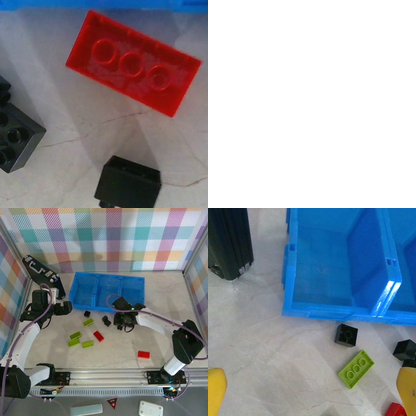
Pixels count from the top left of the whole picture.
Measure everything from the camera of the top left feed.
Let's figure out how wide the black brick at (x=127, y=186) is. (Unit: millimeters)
About 31 mm
